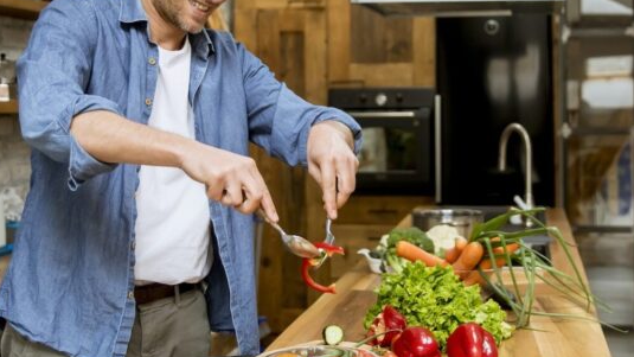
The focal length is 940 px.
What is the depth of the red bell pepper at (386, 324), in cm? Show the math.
Edges: (398, 311), (372, 344)
Actual span ≈ 8.7 cm
Span in the image = √((398 - 372)² + (344 - 311)²) = 42 px
Distance = focal length × actual span / span in the image = 940 × 8.7 / 42 = 194.7 cm
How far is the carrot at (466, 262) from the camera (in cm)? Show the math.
Edges: (480, 242), (458, 275)
Actual span ≈ 10.8 cm
Span in the image = √((480 - 458)² + (275 - 242)²) = 40 px
Distance = focal length × actual span / span in the image = 940 × 10.8 / 40 = 253.8 cm
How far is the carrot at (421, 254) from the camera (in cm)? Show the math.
Edges: (396, 244), (448, 264)
Actual span ≈ 15.8 cm
Span in the image = √((448 - 396)² + (264 - 244)²) = 56 px
Distance = focal length × actual span / span in the image = 940 × 15.8 / 56 = 265.2 cm
